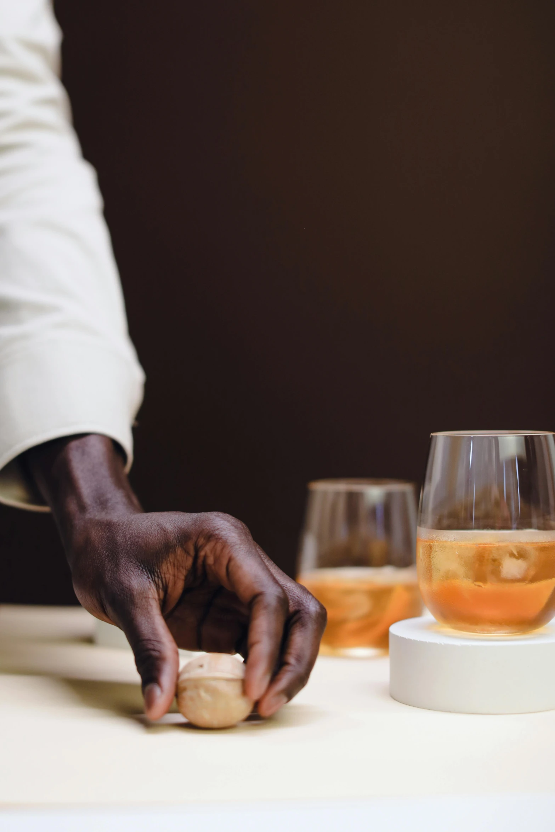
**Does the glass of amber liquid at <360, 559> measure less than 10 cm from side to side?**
Yes.

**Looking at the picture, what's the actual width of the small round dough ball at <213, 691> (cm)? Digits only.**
3.5

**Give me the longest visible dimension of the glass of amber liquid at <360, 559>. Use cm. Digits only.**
11.5

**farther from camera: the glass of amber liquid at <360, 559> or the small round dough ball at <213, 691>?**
glass of amber liquid

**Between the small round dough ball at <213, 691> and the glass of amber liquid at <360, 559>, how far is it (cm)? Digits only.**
25.8

